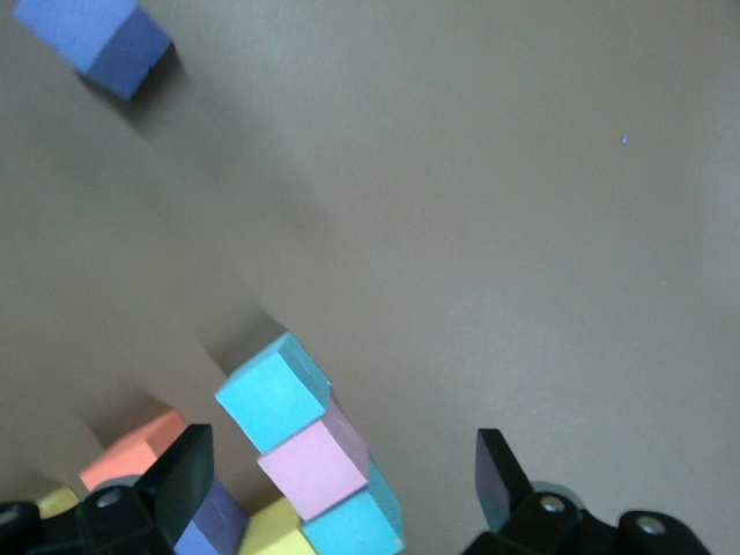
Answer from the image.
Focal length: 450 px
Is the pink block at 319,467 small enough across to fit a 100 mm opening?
Yep

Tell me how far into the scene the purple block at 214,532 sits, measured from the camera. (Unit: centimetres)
Roughly 35.3 cm.

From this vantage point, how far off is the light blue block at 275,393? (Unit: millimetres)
Roughly 327 mm from the viewpoint.

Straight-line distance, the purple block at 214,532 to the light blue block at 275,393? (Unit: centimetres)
Close to 13.2 cm.

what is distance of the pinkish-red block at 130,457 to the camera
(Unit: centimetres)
Approximately 33.3 cm.

